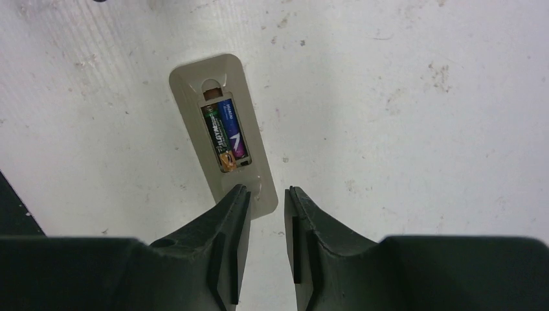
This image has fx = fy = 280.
lateral correction for the purple battery: left
fingers to the purple battery forward along the gripper's pointing direction: 0.063 m
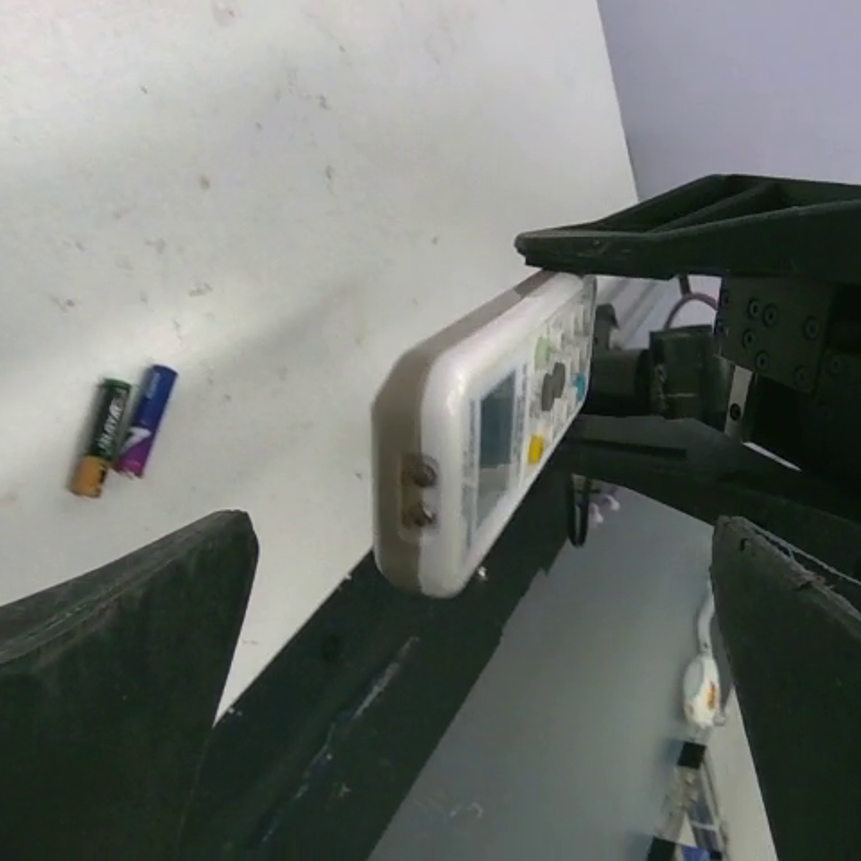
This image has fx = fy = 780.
lateral correction for the purple battery: left
fingers to the purple battery forward along the gripper's pointing direction: 0.121 m
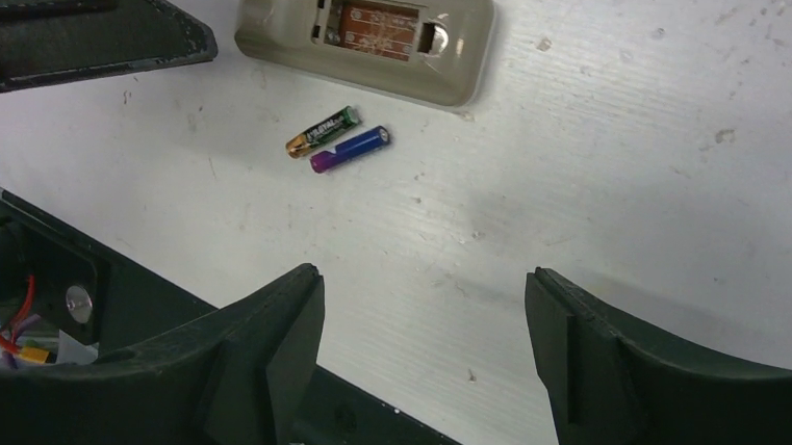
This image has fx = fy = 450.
lateral correction for the purple battery: left
fingers to the purple battery forward along the gripper's pointing direction: 0.085 m
